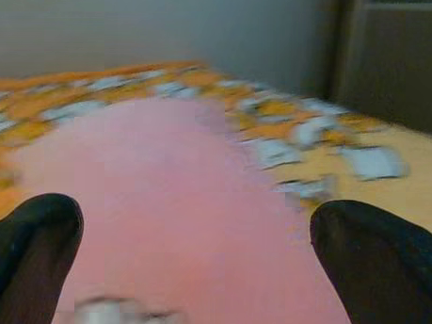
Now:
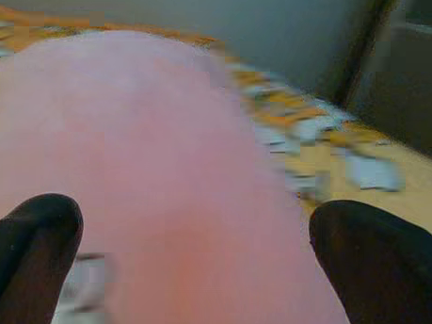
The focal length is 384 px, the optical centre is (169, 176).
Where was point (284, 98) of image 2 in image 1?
[276, 106]
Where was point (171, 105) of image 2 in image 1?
[186, 167]
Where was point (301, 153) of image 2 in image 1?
[303, 159]
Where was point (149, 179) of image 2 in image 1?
[186, 241]
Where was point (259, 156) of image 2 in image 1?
[270, 194]
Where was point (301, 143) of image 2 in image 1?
[301, 149]
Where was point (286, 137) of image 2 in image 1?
[286, 146]
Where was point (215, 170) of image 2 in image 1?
[237, 219]
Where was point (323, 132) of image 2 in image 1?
[320, 133]
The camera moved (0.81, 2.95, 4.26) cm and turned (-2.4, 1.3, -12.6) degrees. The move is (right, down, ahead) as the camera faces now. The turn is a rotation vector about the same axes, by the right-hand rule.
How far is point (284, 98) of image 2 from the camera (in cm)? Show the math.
Same point in image 1: (276, 106)
Lens distortion: small
With the camera's turn undone = (276, 106) rotated by (2.4, -1.3, 12.6) degrees = (282, 114)
Disparity in y = 114 - 98 = 16 px
Pixels from centre = 114 - 176 = -62 px
Depth = (focal length × move down - pixels from centre × move ahead) / disparity = (384 × 2.95 - (-62) × 4.26) / 16 = (1132.8 - (-264.12)) / 16 = 1396.92 / 16 = 87.3 cm
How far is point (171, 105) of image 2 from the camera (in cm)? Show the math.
Same point in image 1: (186, 167)
Lens distortion: small
With the camera's turn undone = (186, 167) rotated by (2.4, -1.3, 12.6) degrees = (181, 154)
Disparity in y = 154 - 105 = 49 px
Pixels from centre = 154 - 176 = -22 px
Depth = (focal length × move down - pixels from centre × move ahead) / disparity = (384 × 2.95 - (-22) × 4.26) / 49 = (1132.8 - (-93.72)) / 49 = 1226.52 / 49 = 25.0 cm
